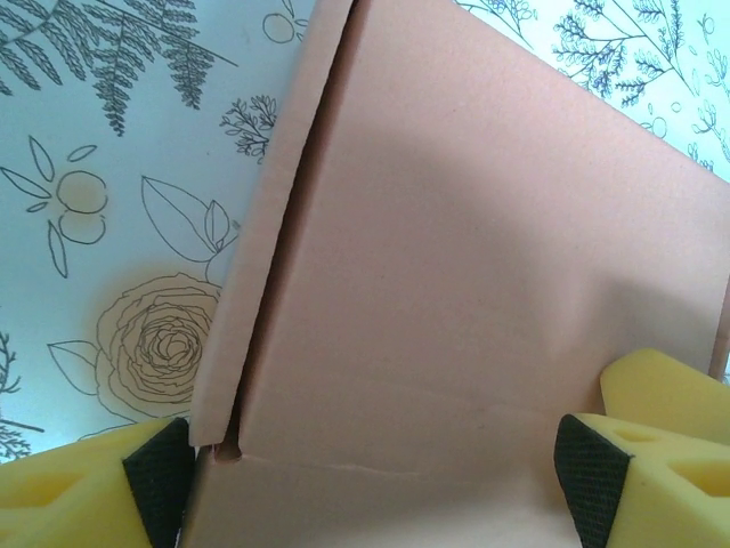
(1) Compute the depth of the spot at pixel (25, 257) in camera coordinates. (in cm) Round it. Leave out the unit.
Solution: 10
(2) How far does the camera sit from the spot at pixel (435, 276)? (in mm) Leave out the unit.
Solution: 98
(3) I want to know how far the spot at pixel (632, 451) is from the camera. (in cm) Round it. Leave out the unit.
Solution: 8
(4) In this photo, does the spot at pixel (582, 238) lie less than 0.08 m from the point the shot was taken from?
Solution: No.
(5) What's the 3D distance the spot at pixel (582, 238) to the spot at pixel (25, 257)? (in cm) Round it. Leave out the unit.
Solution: 14
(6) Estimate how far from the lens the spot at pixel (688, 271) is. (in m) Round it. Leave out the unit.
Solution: 0.13
